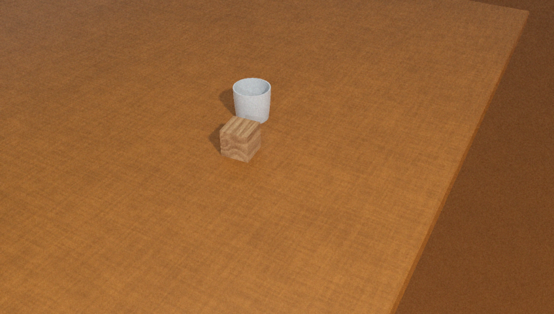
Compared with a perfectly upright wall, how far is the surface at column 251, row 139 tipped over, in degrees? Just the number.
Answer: 0
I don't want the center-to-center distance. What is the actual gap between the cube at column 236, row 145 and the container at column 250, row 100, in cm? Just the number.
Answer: 3.0
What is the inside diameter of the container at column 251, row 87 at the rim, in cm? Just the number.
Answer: 4.0
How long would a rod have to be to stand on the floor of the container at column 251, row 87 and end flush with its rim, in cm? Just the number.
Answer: 3.5
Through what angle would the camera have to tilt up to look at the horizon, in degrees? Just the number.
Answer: 37
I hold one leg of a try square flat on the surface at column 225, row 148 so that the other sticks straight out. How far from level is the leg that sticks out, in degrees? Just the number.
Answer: 0
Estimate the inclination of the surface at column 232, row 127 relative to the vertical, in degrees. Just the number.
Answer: 90
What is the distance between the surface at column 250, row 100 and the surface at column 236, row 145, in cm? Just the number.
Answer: 6.6
